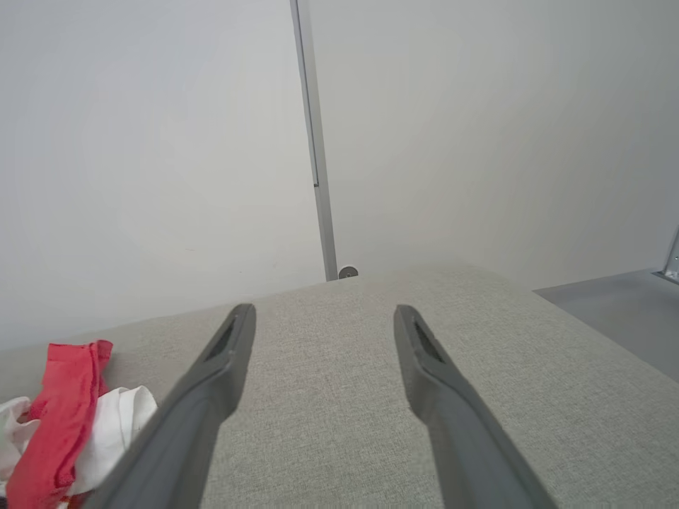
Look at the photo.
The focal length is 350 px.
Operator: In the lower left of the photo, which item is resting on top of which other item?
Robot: A red cloth is resting on top of a white cloth.
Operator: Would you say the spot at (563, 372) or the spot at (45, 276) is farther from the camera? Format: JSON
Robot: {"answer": "spot at (45, 276)"}
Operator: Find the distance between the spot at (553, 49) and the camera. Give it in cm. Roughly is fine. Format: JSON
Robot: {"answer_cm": 64}
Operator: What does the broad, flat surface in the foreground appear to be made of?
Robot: Grey woven fabric
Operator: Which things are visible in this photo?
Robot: Gripper fingers, red cloth, white cloth, grey surface, pale wall, metal strip
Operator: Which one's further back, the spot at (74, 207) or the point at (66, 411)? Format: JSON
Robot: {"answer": "spot at (74, 207)"}
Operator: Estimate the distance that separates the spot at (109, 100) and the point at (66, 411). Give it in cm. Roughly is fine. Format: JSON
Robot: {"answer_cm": 46}
